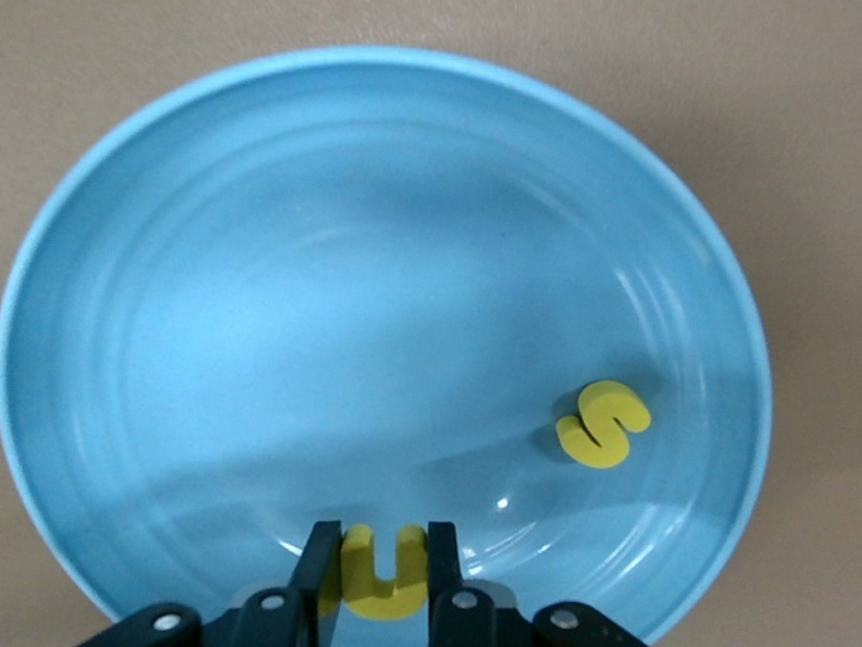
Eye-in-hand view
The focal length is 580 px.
Let's figure out how wide the blue plate is. Tell me briefly.
Answer: About 7.2 inches, judging by the image.
